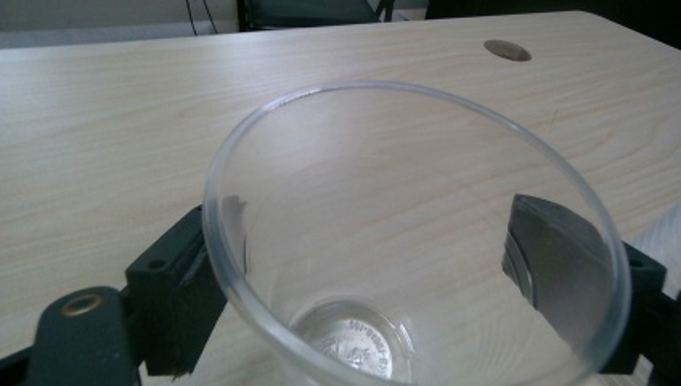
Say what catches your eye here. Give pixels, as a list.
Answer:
- single clear plastic cup (402,234)

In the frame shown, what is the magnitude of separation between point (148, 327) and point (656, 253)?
0.786ft

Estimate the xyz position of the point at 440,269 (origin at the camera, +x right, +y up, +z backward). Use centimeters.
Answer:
(4.5, -3.4, -15.6)

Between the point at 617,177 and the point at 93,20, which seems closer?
the point at 617,177

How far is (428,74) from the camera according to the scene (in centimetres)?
29.7

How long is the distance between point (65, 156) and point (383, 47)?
260 millimetres

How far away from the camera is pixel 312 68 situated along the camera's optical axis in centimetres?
27.9

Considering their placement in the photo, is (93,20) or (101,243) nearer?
(101,243)

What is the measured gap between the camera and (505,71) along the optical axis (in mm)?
322

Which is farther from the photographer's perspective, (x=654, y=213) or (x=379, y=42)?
(x=379, y=42)

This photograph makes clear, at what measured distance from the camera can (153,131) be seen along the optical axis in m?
0.204

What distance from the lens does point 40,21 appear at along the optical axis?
104.0cm

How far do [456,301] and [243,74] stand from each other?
213mm

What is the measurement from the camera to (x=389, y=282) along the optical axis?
0.149 meters

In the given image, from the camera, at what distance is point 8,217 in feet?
0.501

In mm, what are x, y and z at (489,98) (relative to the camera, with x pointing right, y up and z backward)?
(120, 76, -281)

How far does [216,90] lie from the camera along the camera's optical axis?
0.789 ft

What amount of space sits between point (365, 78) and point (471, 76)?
10.0 centimetres
